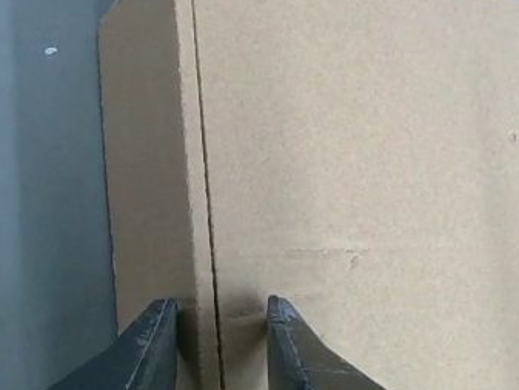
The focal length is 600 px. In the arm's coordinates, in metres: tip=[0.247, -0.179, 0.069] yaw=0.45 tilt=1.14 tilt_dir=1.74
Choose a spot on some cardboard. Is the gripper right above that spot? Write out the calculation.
Cardboard: at (428, 158)
Where the gripper would land: (219, 314)
Offset right in the image: about 0.069 m
Offset up in the image: about 0.049 m
Image right, in the arm's axes = (cos(yaw), sin(yaw)) = (cos(0.45), sin(0.45)) = (0.900, 0.435)
Image up, in the arm's axes = (-sin(yaw), cos(yaw)) = (-0.435, 0.900)
Move = offset right * image right + offset up * image up = 0.069 * (0.900, 0.435) + 0.049 * (-0.435, 0.900) = (0.041, 0.074) m
New position = tip + move = (0.247, -0.179) + (0.041, 0.074) = (0.288, -0.105) m
Distance to move = sqrt(0.041^2 + 0.074^2) = 0.085 m
Lined up (within 0.02 m)? 0.085 >= 0.02, so no
